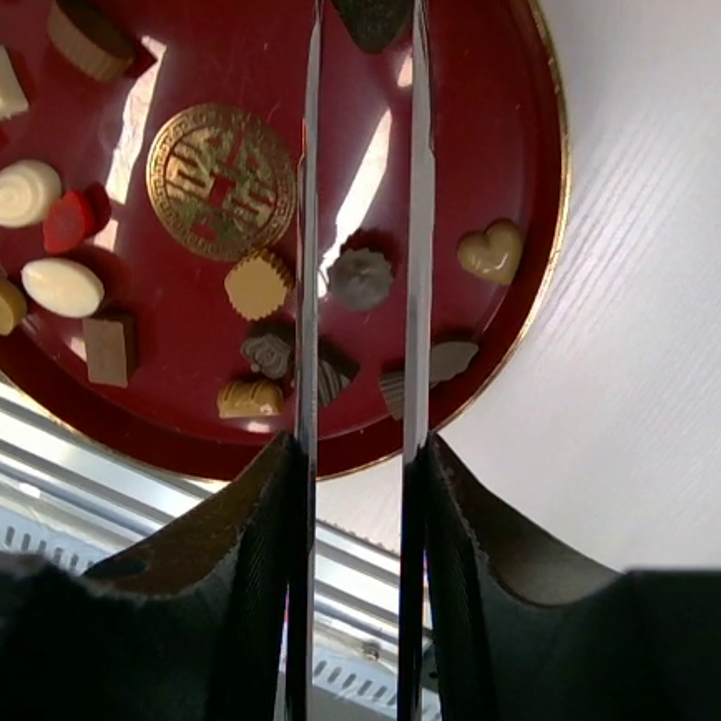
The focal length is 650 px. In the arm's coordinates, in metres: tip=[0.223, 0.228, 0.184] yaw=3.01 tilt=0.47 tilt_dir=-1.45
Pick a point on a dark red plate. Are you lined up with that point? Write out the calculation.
Dark red plate: pixel (223, 32)
Going straight down, the gripper lands at: (411, 256)
Gap right in the picture ≈ -0.081 m
Gap up in the picture ≈ 0.092 m
Picture right, in the arm's axes = (cos(yaw), sin(yaw)) = (cos(3.01), sin(3.01)) = (-0.991, 0.131)
Picture up, in the arm's axes = (-sin(yaw), cos(yaw)) = (-0.131, -0.991)
Move = gap right * picture right + gap up * picture up = -0.081 * (-0.991, 0.131) + 0.092 * (-0.131, -0.991) = (0.068, -0.102) m
Goal = tip + move = (0.223, 0.228) + (0.068, -0.102) = (0.291, 0.126) m
Distance to move = sqrt(0.068^2 + (-0.102)^2) = 0.123 m
Lined up (within 0.02 m)? 0.123 >= 0.02, so no
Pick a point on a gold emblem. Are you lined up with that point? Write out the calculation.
Gold emblem: pixel (220, 165)
Going straight down, the gripper lands at: (411, 256)
Gap right in the picture ≈ -0.087 m
Gap up in the picture ≈ 0.039 m
Picture right, in the arm's axes = (cos(yaw), sin(yaw)) = (cos(3.01), sin(3.01)) = (-0.991, 0.131)
Picture up, in the arm's axes = (-sin(yaw), cos(yaw)) = (-0.131, -0.991)
Move = gap right * picture right + gap up * picture up = -0.087 * (-0.991, 0.131) + 0.039 * (-0.131, -0.991) = (0.081, -0.050) m
Goal = tip + move = (0.223, 0.228) + (0.081, -0.050) = (0.304, 0.178) m
Distance to move = sqrt(0.081^2 + (-0.050)^2) = 0.095 m
Lined up (within 0.02 m)? 0.095 >= 0.02, so no
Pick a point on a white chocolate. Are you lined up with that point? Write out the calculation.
White chocolate: pixel (63, 288)
Going straight down, the gripper lands at: (411, 256)
Gap right in the picture ≈ -0.164 m
Gap up in the picture ≈ -0.018 m
Picture right, in the arm's axes = (cos(yaw), sin(yaw)) = (cos(3.01), sin(3.01)) = (-0.991, 0.131)
Picture up, in the arm's axes = (-sin(yaw), cos(yaw)) = (-0.131, -0.991)
Move = gap right * picture right + gap up * picture up = -0.164 * (-0.991, 0.131) + (-0.018) * (-0.131, -0.991) = (0.165, -0.004) m
Goal = tip + move = (0.223, 0.228) + (0.165, -0.004) = (0.388, 0.224) m
Distance to move = sqrt(0.165^2 + (-0.004)^2) = 0.165 m
Lined up (within 0.02 m)? 0.165 >= 0.02, so no
